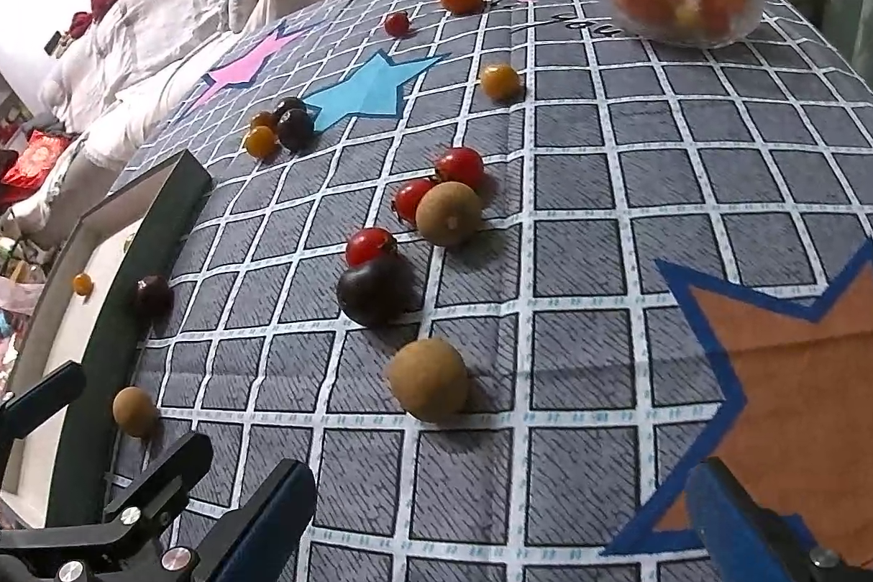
### If the camera pans left, does the orange star seen at 827,429 leave the frame earlier or later than whatever is at the centre right now?
earlier

### If you swept your eyes up from the bottom edge of the picture, which of the tan round fruit seen at 428,377 or the blue star seen at 372,91 would you come to first?
the tan round fruit

### Suppose this photo were printed on window glass so it reads correctly from indoors. Seen from outdoors, is the orange star seen at 827,429 to the left or right of the tan round fruit seen at 428,377?
left

